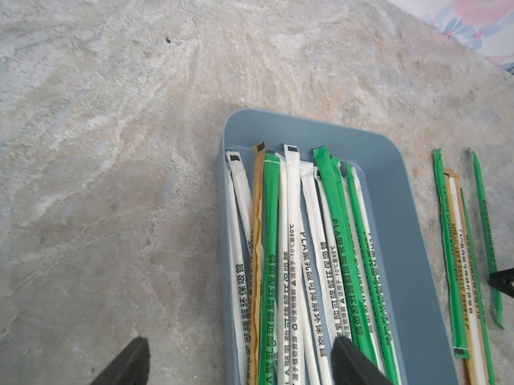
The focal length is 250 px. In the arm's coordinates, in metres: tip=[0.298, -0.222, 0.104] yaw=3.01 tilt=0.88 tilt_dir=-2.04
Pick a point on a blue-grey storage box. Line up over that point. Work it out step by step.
Blue-grey storage box: pixel (367, 149)
Spot straight below the gripper: (194, 323)
Error right in the picture ≈ 0.154 m
Error up in the picture ≈ 0.145 m
Picture right, in the arm's axes = (cos(yaw), sin(yaw)) = (cos(3.01), sin(3.01)) = (-0.991, 0.131)
Picture up, in the arm's axes = (-sin(yaw), cos(yaw)) = (-0.131, -0.991)
Move = error right × picture right + error up × picture up = 0.154 × (-0.991, 0.131) + 0.145 × (-0.131, -0.991) = (-0.172, -0.124) m
New position = tip + move = (0.298, -0.222) + (-0.172, -0.124) = (0.126, -0.346) m
Length of the move = √((-0.172)² + (-0.124)²) = 0.212 m
Lined up before the move (within 0.02 m)? 0.212 ≥ 0.02, so no
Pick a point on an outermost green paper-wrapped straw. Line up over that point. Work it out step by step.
Outermost green paper-wrapped straw: pixel (455, 296)
Spot straight below the gripper: (194, 323)
Error right in the picture ≈ 0.277 m
Error up in the picture ≈ 0.016 m
Picture right, in the arm's axes = (cos(yaw), sin(yaw)) = (cos(3.01), sin(3.01)) = (-0.991, 0.131)
Picture up, in the arm's axes = (-sin(yaw), cos(yaw)) = (-0.131, -0.991)
Move = error right × picture right + error up × picture up = 0.277 × (-0.991, 0.131) + 0.016 × (-0.131, -0.991) = (-0.277, 0.020) m
New position = tip + move = (0.298, -0.222) + (-0.277, 0.020) = (0.021, -0.202) m
Length of the move = √((-0.277)² + 0.020²) = 0.278 m
Lined up before the move (within 0.02 m)? 0.278 ≥ 0.02, so no
